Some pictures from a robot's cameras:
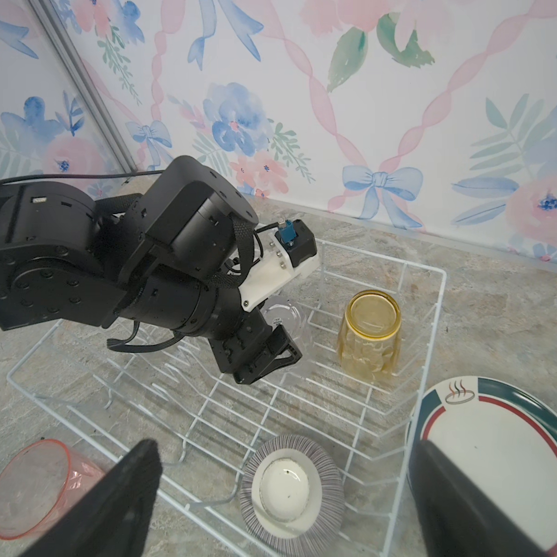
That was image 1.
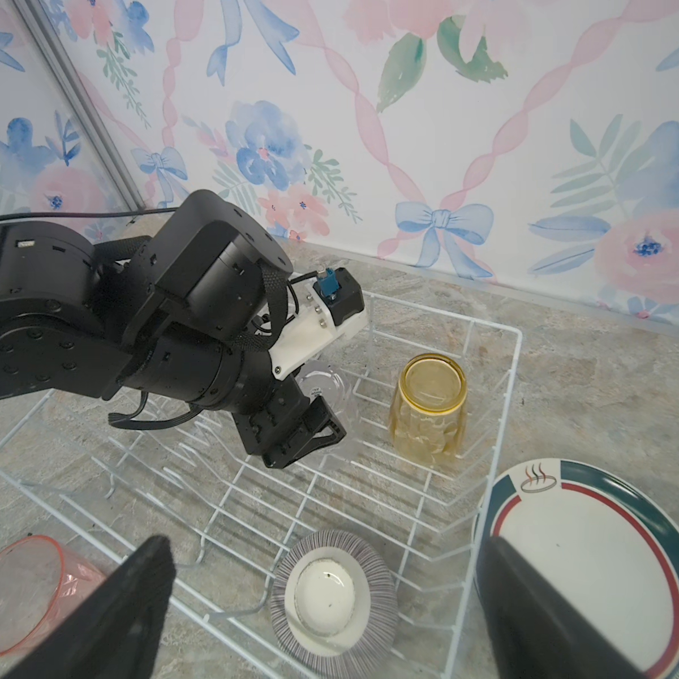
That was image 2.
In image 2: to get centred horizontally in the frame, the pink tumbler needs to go right.
